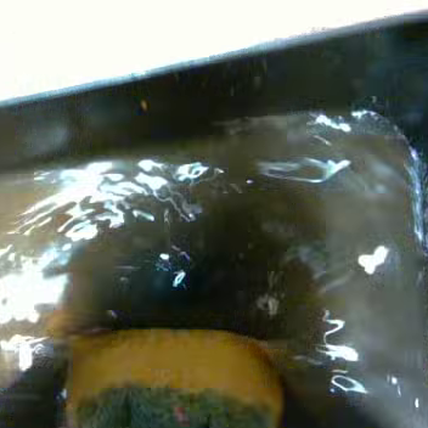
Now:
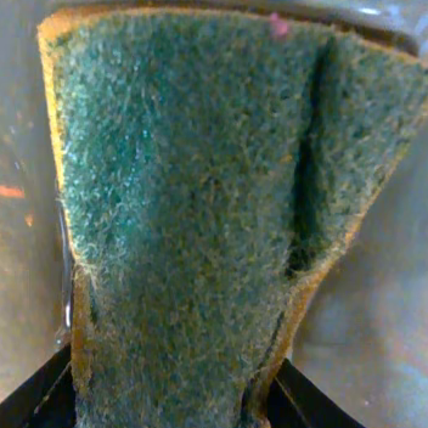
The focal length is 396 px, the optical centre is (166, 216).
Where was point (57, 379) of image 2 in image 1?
on the gripper
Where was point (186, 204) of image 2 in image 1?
out of view
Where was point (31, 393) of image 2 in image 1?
on the gripper
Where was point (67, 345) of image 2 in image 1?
on the gripper
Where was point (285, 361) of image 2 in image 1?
on the gripper
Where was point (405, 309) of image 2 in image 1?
out of view
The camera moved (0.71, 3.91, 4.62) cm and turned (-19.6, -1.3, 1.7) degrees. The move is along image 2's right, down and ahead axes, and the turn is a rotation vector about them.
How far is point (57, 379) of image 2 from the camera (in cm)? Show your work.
In image 1: it moves with the camera, so can't triangulate
Estimated depth ≈ 7.2 cm
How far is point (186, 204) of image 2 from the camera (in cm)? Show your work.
In image 1: out of view, so can't triangulate
Estimated depth ≈ 6.1 cm
